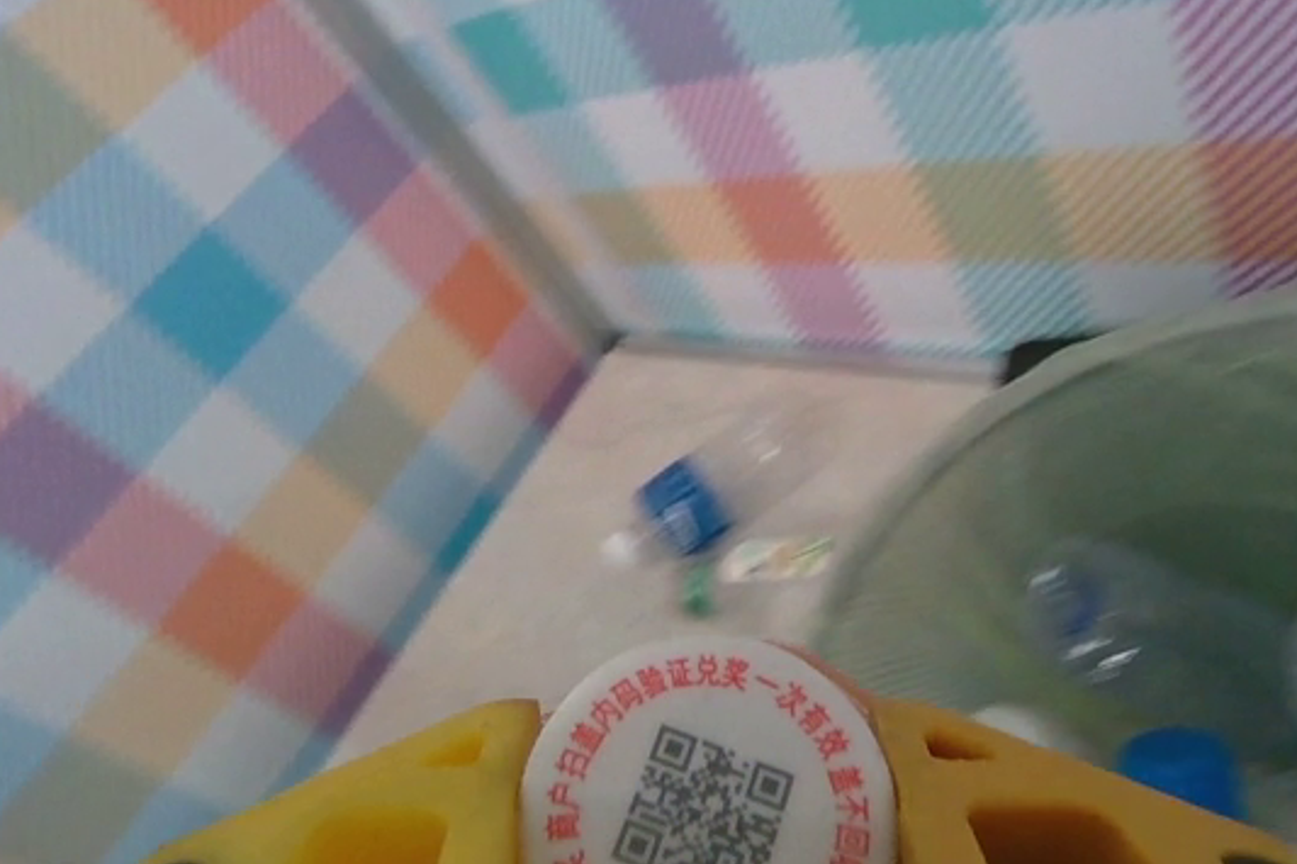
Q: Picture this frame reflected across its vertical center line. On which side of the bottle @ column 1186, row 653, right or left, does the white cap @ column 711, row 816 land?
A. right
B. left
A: A
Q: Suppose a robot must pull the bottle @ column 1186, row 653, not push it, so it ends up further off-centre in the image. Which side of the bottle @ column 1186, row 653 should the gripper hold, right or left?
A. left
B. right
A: B
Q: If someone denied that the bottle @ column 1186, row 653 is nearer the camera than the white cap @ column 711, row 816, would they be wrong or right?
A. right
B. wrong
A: A
